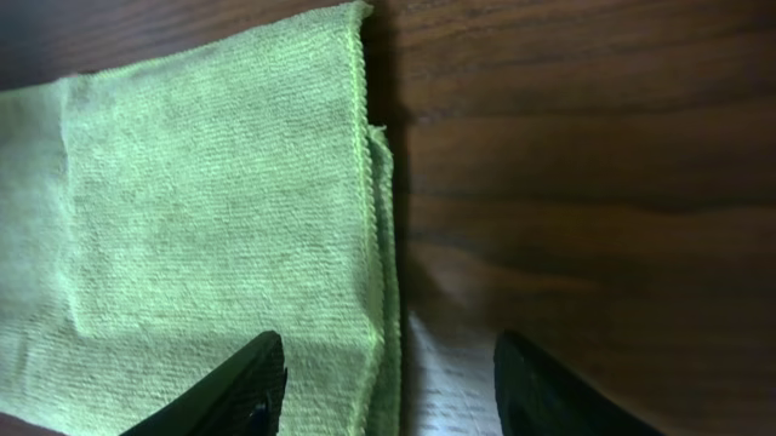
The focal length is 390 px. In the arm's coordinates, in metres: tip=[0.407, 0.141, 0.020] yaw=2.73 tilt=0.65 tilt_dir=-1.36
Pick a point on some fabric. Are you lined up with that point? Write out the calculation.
Fabric: pixel (198, 222)
Where the gripper would land, going straight down: (422, 336)
Gap right in the picture ≈ -0.087 m
Gap up in the picture ≈ 0.037 m
Picture right, in the arm's axes = (cos(yaw), sin(yaw)) = (cos(2.73), sin(2.73)) = (-0.916, 0.400)
Picture up, in the arm's axes = (-sin(yaw), cos(yaw)) = (-0.400, -0.916)
Move = gap right × picture right + gap up × picture up = -0.087 × (-0.916, 0.400) + 0.037 × (-0.400, -0.916) = (0.065, -0.069) m
Goal = tip + move = (0.407, 0.141) + (0.065, -0.069) = (0.472, 0.072) m
Distance to move = √(0.065² + (-0.069)²) = 0.095 m
Lined up (within 0.02 m)? 0.095 ≥ 0.02, so no
